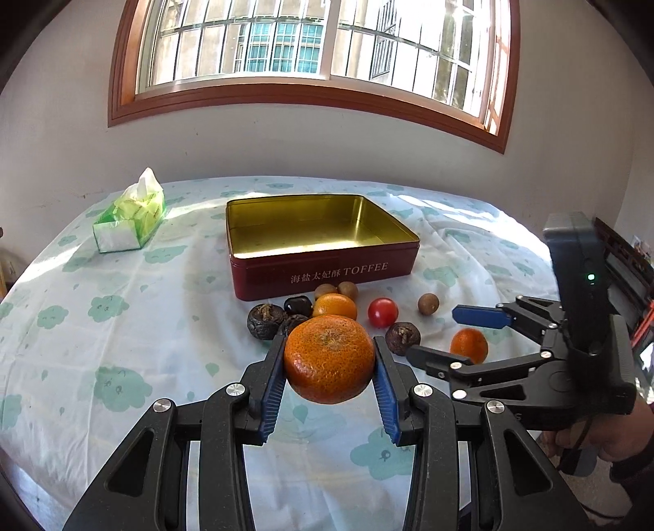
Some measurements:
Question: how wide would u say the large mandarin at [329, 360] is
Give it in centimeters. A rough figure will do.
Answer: It measures about 4 centimeters.

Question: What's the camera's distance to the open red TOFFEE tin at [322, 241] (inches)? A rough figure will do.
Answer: The depth is 15 inches.

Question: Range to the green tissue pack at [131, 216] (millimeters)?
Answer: The green tissue pack at [131, 216] sits about 285 millimeters away.

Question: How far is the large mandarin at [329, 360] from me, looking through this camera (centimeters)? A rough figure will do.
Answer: Estimated at 9 centimeters.

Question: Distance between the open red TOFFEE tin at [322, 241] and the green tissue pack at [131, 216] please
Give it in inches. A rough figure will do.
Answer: It comes to 12 inches.

